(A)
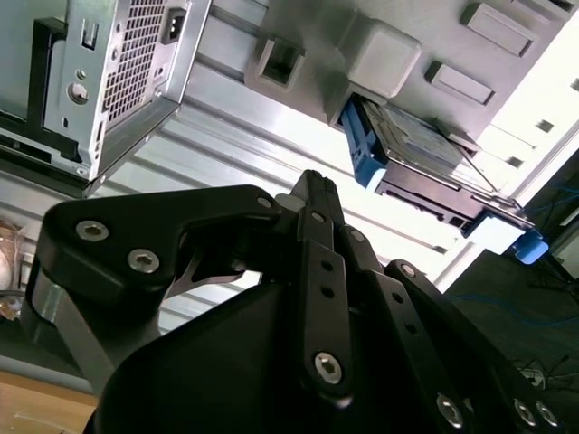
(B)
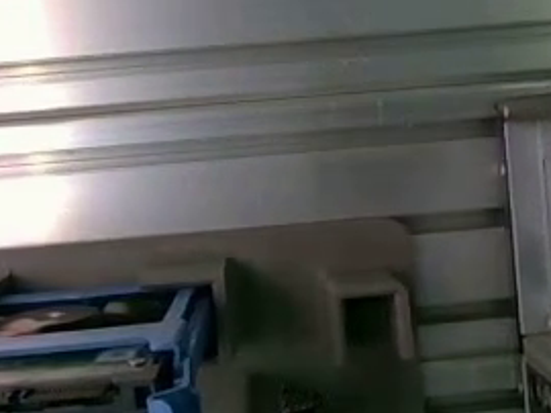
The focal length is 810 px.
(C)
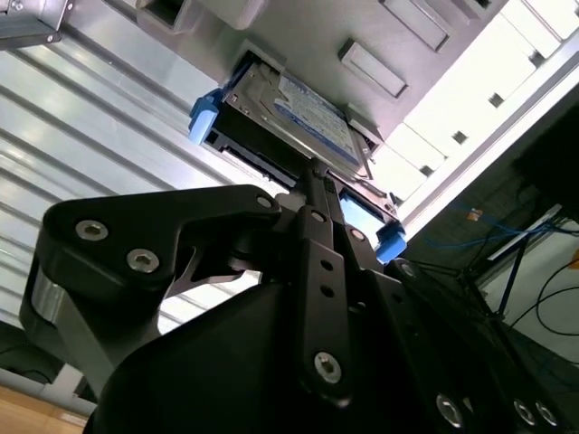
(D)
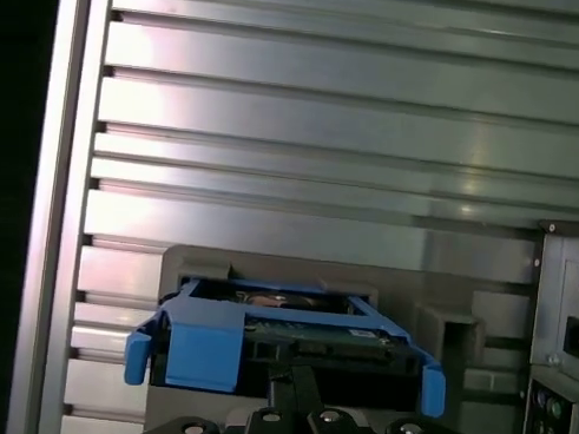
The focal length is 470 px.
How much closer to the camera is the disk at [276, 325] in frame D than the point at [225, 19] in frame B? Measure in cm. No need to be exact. 14 centimeters
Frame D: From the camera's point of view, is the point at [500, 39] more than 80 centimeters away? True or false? false
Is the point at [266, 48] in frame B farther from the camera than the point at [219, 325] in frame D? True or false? true
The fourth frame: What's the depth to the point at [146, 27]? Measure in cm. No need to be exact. approximately 32 centimeters
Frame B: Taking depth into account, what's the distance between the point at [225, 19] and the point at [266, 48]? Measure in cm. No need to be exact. approximately 2 centimeters
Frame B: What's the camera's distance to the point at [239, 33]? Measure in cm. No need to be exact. approximately 35 centimeters
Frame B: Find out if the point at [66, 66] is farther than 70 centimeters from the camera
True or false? false
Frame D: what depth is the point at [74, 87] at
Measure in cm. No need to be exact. approximately 32 centimeters
